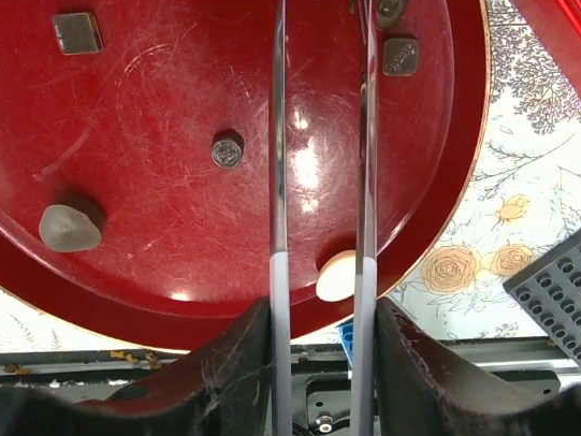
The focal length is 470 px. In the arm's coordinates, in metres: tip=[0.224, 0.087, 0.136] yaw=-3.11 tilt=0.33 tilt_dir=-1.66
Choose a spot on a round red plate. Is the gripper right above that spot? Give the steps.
Round red plate: at (9, 125)
Going straight down, the gripper lands at: (315, 159)
Offset right in the image ≈ -0.161 m
Offset up in the image ≈ 0.024 m
Image right, in the arm's axes = (cos(yaw), sin(yaw)) = (cos(-3.11), sin(-3.11)) = (-1.000, -0.032)
Image up, in the arm's axes = (-sin(yaw), cos(yaw)) = (0.032, -1.000)
Move = offset right × image right + offset up × image up = -0.161 × (-1.000, -0.032) + 0.024 × (0.032, -1.000) = (0.162, -0.019) m
Target = tip + move = (0.224, 0.087) + (0.162, -0.019) = (0.386, 0.068) m
Length of the move = √(0.162² + (-0.019)²) = 0.163 m
Lined up (within 0.02 m)? 0.163 ≥ 0.02, so no
